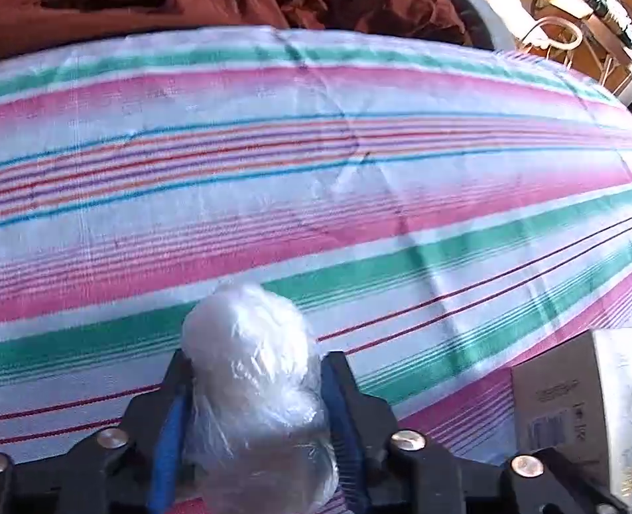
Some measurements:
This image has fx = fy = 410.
camera to point (449, 420) distance pls
Roughly is fine. Use a full sentence.
Point (449, 420) has a depth from the camera of 14 cm.
What depth would a depth sensor at the camera report for point (236, 315)? Roughly is fine. Use a full sentence.
The picture puts point (236, 315) at a depth of 10 cm.
What distance is point (193, 503) from the camera at? Roughly is fine. Use a full sentence.
In this image, the depth of point (193, 503) is roughly 10 cm.
Between point (106, 487) and point (449, 420), how far is it? Roughly is fine. Use a full sentence.
Taking depth into account, point (449, 420) and point (106, 487) are 12 cm apart.
Between point (32, 264) and point (42, 148), what's closest to the camera? Use a full sentence.
Out of point (32, 264) and point (42, 148), closest to the camera is point (32, 264).
which is nearer, point (126, 81) or point (106, 487)
Use a full sentence.
Of point (106, 487) and point (126, 81), the one nearer the lens is point (106, 487).
